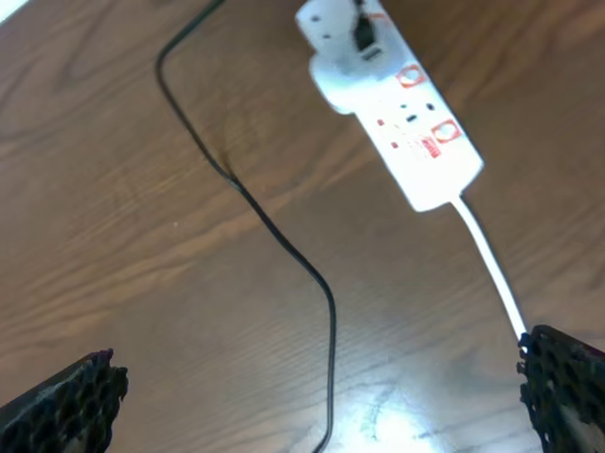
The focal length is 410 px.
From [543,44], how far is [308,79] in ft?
0.65

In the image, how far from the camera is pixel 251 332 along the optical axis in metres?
0.38

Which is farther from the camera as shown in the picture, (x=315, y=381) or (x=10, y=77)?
(x=10, y=77)

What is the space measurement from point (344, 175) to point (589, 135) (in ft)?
0.65

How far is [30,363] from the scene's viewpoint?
0.44 meters

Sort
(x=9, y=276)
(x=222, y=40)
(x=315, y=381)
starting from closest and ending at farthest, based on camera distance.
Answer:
1. (x=315, y=381)
2. (x=222, y=40)
3. (x=9, y=276)

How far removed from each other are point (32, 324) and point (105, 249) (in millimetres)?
122

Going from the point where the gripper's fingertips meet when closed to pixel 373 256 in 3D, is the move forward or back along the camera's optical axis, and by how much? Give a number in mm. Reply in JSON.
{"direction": "forward", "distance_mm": 264}

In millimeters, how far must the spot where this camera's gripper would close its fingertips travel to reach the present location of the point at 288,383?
300

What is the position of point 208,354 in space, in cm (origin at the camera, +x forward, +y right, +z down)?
(39.3, -9.0, 12.3)

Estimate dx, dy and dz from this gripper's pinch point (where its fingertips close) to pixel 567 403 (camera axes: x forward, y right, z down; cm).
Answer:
(-2.3, 4.7, -0.3)

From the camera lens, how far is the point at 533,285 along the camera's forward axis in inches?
12.96

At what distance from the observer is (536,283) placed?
32.9cm

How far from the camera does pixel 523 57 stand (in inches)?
13.19

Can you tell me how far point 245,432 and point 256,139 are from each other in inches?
10.87

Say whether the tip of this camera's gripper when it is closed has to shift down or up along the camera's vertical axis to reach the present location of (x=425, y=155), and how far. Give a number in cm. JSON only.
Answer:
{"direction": "up", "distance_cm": 9.1}

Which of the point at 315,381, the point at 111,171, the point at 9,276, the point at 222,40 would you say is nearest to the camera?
the point at 315,381

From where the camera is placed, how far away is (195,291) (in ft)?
1.30

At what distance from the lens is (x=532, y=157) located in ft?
1.09

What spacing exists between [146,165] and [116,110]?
7.0cm

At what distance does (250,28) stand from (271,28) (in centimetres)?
2.2

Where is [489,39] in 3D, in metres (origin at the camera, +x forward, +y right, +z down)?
(0.341, 0.158, -0.158)

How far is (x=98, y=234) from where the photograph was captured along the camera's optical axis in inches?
16.66

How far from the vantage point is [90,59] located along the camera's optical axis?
431mm

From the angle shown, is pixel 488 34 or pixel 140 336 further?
pixel 140 336

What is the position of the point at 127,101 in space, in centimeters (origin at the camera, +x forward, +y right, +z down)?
(41.9, -18.0, -12.9)
